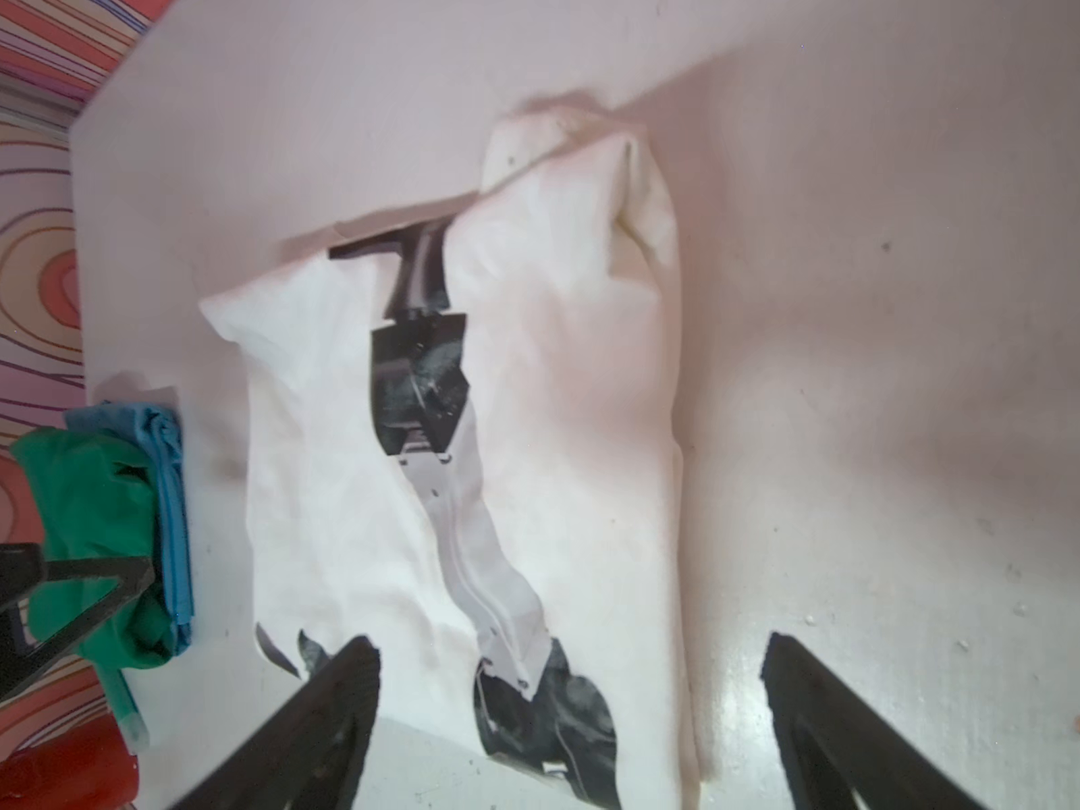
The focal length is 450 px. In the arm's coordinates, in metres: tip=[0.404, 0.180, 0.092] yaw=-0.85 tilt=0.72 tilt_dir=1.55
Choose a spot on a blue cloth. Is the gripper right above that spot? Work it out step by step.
Blue cloth: at (169, 491)
Where the gripper would land: (662, 572)
Gap right in the picture ≈ -0.428 m
Gap up in the picture ≈ -0.021 m (measured parallel to the ground, though from here the point appears above the landing spot)
Picture right, in the arm's axes = (cos(yaw), sin(yaw)) = (cos(-0.85), sin(-0.85)) = (0.660, -0.751)
Picture up, in the arm's axes = (-sin(yaw), cos(yaw)) = (0.751, 0.660)
Move = gap right × picture right + gap up × picture up = -0.428 × (0.660, -0.751) + (-0.021) × (0.751, 0.660) = (-0.298, 0.308) m
New position = tip + move = (0.404, 0.180) + (-0.298, 0.308) = (0.106, 0.488) m
Distance to move = √((-0.298)² + 0.308²) = 0.429 m
Lined up (within 0.02 m)? 0.429 ≥ 0.02, so no
